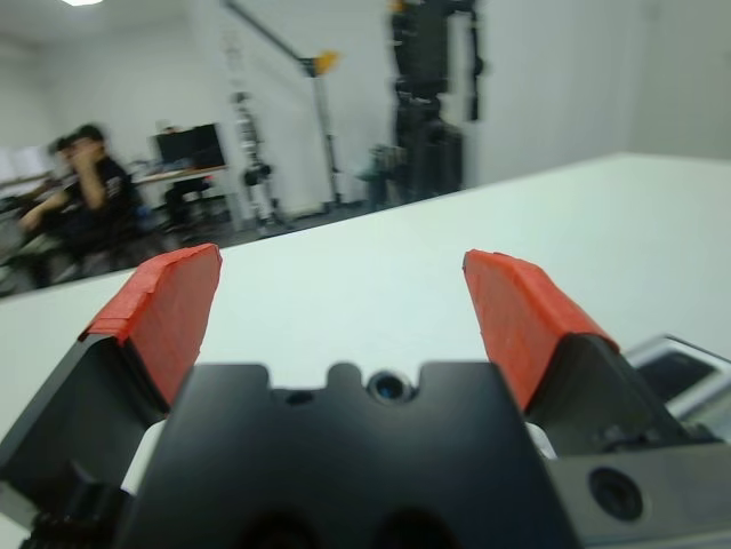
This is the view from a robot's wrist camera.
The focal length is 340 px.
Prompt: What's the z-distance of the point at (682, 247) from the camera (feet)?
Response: 1 ft.

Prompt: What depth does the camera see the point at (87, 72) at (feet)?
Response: 13 ft.

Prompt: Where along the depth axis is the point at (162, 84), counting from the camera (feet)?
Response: 13 ft.

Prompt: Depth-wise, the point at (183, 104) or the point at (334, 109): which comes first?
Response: The point at (334, 109).

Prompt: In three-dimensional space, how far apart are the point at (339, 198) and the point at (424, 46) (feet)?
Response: 6 ft.

